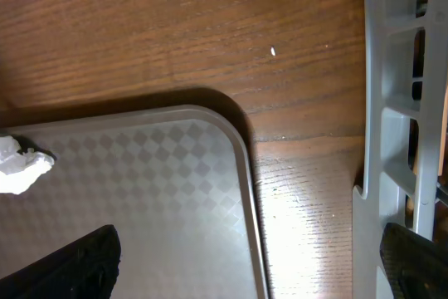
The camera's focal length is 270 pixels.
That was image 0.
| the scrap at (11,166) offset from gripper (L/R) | 8.7 in left |
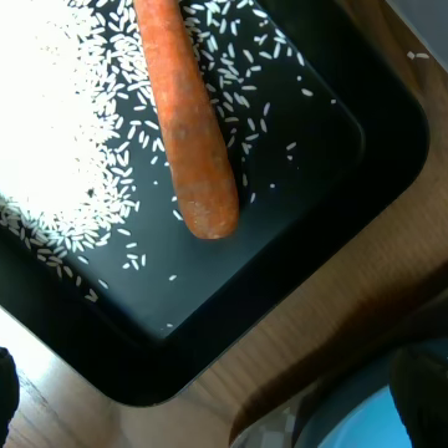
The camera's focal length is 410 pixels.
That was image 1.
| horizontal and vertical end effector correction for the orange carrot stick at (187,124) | 0.2 in left, 1.3 in up |
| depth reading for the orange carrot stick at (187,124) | 7.0 in |
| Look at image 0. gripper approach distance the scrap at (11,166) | 5.9 in |
